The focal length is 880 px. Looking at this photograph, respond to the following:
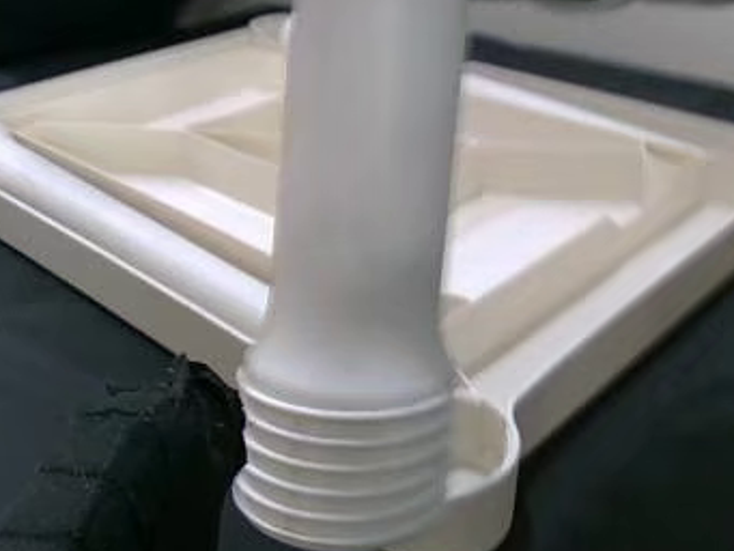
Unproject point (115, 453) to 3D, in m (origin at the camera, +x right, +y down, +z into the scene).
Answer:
(-0.022, 0.015, 0.078)

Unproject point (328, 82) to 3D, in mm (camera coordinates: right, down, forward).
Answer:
(-8, -40, 187)

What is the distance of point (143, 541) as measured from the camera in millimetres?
75

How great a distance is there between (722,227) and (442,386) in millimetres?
252

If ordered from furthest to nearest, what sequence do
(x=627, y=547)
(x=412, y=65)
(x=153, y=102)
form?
(x=153, y=102) > (x=627, y=547) > (x=412, y=65)

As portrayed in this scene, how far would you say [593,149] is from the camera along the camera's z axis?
0.503m

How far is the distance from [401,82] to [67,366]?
0.853ft

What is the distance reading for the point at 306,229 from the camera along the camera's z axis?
19.6 cm

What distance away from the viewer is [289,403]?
0.196 m

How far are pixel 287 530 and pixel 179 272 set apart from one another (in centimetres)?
21.9

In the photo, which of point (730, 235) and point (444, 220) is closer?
point (444, 220)

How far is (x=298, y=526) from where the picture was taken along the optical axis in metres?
0.200

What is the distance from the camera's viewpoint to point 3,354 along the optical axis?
405mm

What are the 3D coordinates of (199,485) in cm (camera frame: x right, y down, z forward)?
(-1.6, 2.1, 8.8)

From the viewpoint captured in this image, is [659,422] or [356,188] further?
[659,422]

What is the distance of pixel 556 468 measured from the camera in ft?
1.031

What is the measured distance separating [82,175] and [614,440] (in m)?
0.320

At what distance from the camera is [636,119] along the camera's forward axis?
1.699 feet

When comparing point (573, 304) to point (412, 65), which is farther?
point (573, 304)

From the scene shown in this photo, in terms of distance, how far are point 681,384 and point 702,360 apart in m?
0.019

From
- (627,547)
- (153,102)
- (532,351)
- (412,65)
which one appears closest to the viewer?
(412,65)

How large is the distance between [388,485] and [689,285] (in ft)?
0.771

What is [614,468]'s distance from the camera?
311mm
